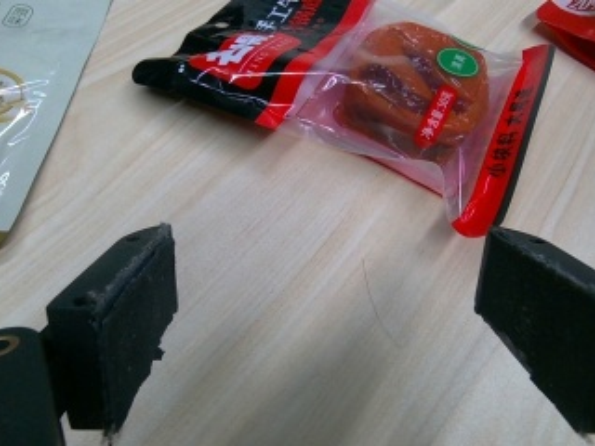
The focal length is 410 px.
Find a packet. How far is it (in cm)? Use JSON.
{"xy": [344, 73], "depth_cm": 15.4}
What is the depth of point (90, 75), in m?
0.173
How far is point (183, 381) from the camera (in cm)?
12.1
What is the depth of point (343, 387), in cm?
12.4
